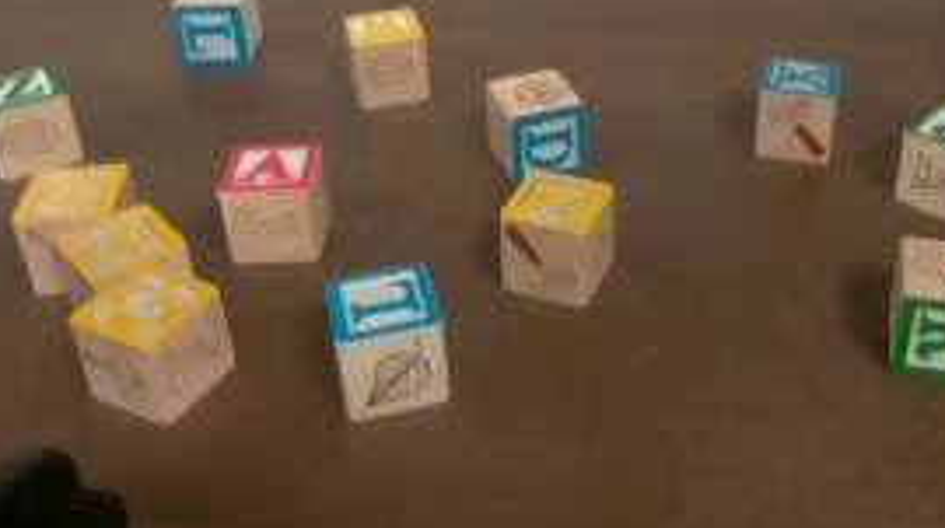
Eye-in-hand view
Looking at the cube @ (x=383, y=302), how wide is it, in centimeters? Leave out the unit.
2.9
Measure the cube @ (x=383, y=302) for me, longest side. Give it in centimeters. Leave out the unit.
4.2
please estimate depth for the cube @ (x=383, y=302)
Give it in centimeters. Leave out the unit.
32.9
